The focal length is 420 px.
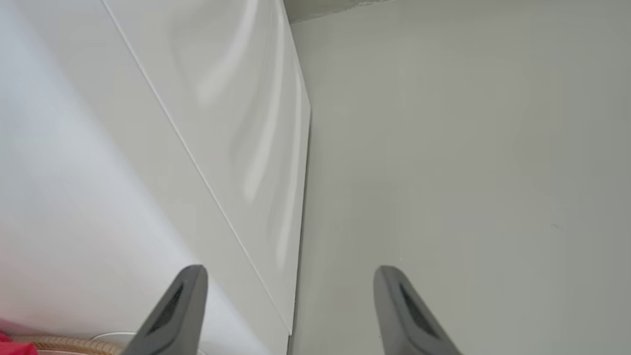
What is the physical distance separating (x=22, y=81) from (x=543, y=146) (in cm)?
58.5

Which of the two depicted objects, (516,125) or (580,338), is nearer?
(580,338)

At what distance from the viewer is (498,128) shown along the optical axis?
2.044 ft

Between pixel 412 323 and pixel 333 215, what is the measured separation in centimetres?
48.3

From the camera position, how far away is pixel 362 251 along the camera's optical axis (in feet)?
1.689

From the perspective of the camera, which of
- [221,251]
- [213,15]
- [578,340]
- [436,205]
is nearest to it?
[221,251]

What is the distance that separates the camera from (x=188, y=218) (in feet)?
0.813

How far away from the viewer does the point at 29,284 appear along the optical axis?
27.5cm

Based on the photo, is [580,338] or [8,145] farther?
[580,338]

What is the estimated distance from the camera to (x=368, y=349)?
0.421 m

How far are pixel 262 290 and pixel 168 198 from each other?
0.535ft

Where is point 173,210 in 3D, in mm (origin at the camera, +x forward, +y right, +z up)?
(233, -81, -19)

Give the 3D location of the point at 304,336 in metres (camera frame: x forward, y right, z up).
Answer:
(0.445, -0.011, -0.176)

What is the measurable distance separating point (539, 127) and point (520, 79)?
0.119m

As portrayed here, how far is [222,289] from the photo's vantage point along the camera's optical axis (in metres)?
0.280

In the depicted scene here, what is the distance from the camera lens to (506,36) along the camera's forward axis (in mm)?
785

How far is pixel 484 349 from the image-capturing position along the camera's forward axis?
401mm

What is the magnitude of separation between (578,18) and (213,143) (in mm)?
735

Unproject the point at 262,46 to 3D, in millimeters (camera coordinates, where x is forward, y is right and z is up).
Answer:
(473, -59, 138)

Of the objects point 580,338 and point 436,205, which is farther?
point 436,205

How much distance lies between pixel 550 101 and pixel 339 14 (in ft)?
1.699

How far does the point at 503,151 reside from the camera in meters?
0.587

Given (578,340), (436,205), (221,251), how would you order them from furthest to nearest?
(436,205)
(578,340)
(221,251)
